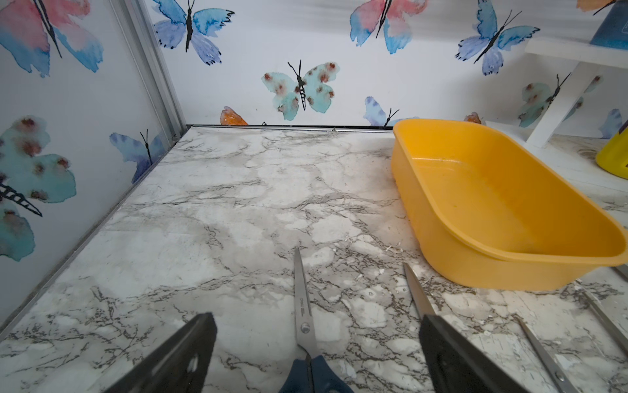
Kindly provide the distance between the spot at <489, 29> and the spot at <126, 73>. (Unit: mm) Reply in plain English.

The estimated distance from the spot at <126, 73> to the spot at <489, 29> is 635 millimetres.

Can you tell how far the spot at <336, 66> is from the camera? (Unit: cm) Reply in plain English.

From the viewpoint of this photo, the spot at <336, 66> is 41.7 centimetres away.

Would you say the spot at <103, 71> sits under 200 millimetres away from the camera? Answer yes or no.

no

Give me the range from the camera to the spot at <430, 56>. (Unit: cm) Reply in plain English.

The spot at <430, 56> lies at roughly 41.4 centimetres from the camera.

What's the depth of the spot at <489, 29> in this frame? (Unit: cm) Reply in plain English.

Seen from the camera, the spot at <489, 29> lies at a depth of 39.2 centimetres.

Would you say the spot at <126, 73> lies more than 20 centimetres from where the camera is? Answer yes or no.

yes

